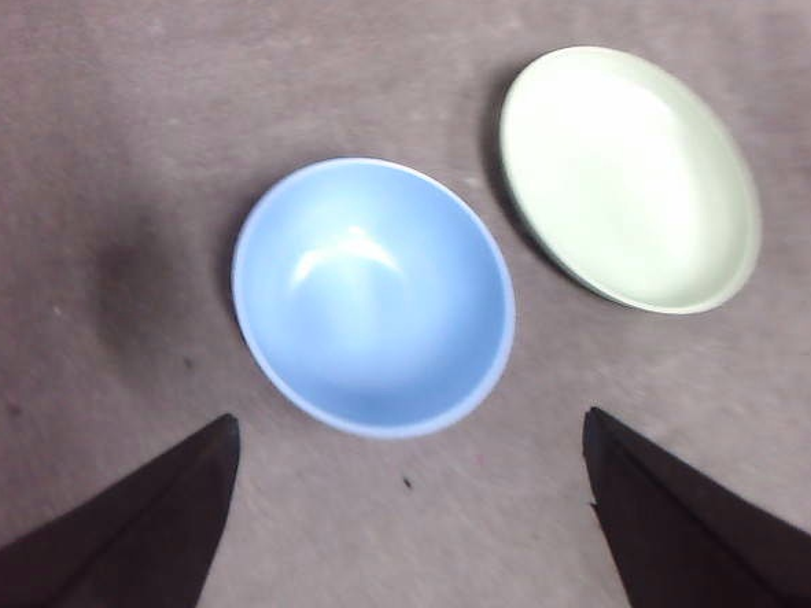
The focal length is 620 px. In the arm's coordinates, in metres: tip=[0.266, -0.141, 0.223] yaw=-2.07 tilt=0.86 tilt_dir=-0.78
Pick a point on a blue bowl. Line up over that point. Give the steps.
Blue bowl: at (373, 291)
Going straight down, the gripper lands at: (286, 524)
Error right in the picture ≈ 0.034 m
Error up in the picture ≈ 0.119 m
Picture right, in the arm's axes = (cos(yaw), sin(yaw)) = (cos(-2.07), sin(-2.07)) = (-0.479, -0.878)
Picture up, in the arm's axes = (-sin(yaw), cos(yaw)) = (0.878, -0.479)
Move = error right × picture right + error up × picture up = 0.034 × (-0.479, -0.878) + 0.119 × (0.878, -0.479) = (0.088, -0.087) m
New position = tip + move = (0.266, -0.141) + (0.088, -0.087) = (0.354, -0.228) m
Length of the move = √(0.088² + (-0.087)²) = 0.124 m
Lined up before moving (within 0.02 m)? 0.124 ≥ 0.02, so no
